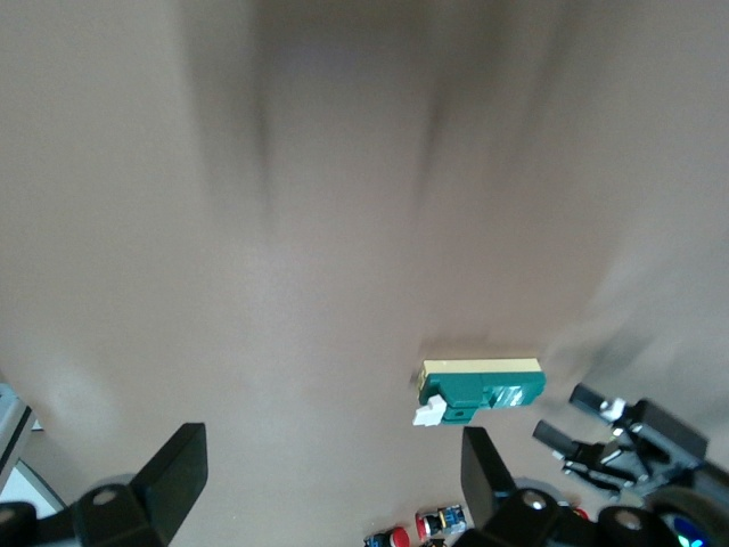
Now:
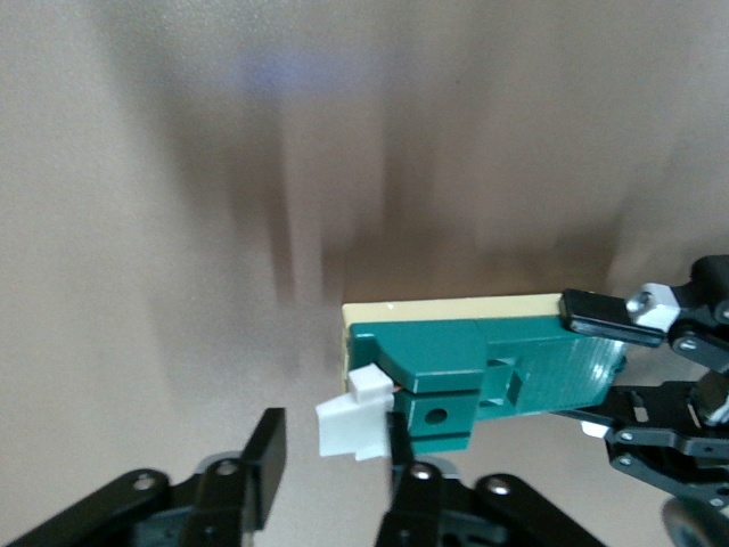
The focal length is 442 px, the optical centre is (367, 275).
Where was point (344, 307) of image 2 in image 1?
[424, 362]
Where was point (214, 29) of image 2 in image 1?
[400, 284]
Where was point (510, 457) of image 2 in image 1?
[485, 413]
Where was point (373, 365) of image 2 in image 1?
[438, 395]
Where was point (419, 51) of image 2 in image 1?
[477, 287]
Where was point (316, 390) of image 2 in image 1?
[403, 388]
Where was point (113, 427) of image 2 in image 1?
[313, 398]
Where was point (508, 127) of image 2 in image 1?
[508, 307]
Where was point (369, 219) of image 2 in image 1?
[443, 335]
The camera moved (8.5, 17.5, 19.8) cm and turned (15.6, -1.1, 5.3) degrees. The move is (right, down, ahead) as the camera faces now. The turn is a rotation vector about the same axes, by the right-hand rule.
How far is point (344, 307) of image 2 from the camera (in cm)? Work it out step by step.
In image 1: (424, 362)
Lens distortion: small
Corrected for the turn = (424, 362) rotated by (-15.6, 1.1, -5.3) degrees = (453, 491)
Shift in y = 491 - 307 = 184 px
Pixels from centre = 491 - 275 = 216 px
Depth = (focal length × move down - pixels from centre × move ahead) / shift = (442 × 17.5 - 216 × 19.8) / 184 = (7735 - 4276.8) / 184 = 3458.2 / 184 = 18.8 cm
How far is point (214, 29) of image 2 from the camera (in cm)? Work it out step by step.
In image 1: (400, 284)
Lens distortion: small
Corrected for the turn = (400, 284) rotated by (-15.6, 1.1, -5.3) degrees = (417, 404)
Shift in y = 404 - 29 = 375 px
Pixels from centre = 404 - 275 = 129 px
Depth = (focal length × move down - pixels from centre × move ahead) / shift = (442 × 17.5 - 129 × 19.8) / 375 = (7735 - 2554.2) / 375 = 5180.8 / 375 = 13.8 cm
